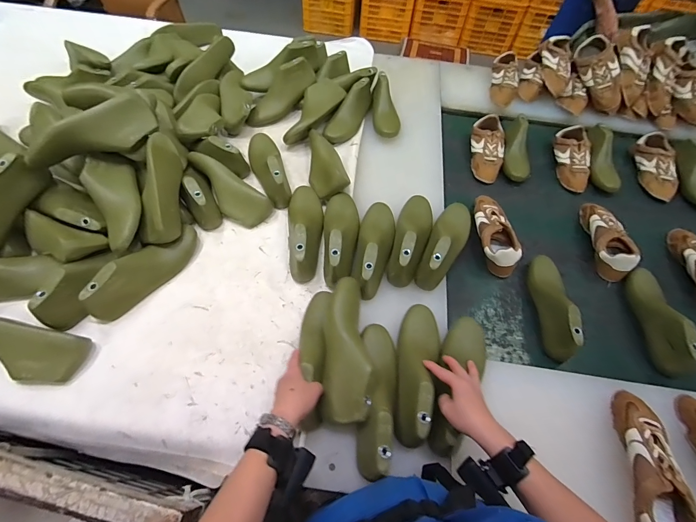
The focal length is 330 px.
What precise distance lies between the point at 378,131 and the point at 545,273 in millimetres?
577

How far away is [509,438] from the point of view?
43.4 cm

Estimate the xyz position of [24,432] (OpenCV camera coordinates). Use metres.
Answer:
(-0.541, 0.286, 0.556)

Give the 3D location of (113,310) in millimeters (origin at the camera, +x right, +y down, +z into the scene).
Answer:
(-451, 95, 642)

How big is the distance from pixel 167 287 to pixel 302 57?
0.73 m

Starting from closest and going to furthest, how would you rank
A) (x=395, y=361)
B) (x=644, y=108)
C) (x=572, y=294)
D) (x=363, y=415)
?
1. (x=363, y=415)
2. (x=395, y=361)
3. (x=572, y=294)
4. (x=644, y=108)

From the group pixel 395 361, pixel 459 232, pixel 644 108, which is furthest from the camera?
pixel 644 108

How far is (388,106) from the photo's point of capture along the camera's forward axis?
97.0 centimetres

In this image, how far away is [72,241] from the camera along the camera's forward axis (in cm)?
62.7

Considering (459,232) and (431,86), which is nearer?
(459,232)

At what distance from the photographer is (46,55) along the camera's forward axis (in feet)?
3.69

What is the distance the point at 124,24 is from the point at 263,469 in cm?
152.0

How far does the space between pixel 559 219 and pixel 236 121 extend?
922 mm

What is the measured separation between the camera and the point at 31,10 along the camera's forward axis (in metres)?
1.22

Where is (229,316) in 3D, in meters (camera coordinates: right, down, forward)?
(-0.235, 0.110, 0.662)

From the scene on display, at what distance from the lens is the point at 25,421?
555mm

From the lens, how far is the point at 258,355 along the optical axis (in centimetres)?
62.6

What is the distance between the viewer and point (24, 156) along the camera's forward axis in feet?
2.06

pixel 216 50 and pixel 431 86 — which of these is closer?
pixel 216 50

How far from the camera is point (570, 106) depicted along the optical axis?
42.23 inches

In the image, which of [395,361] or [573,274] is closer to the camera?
[395,361]

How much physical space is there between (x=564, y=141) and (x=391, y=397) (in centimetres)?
93.9

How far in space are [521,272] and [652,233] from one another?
47.7cm
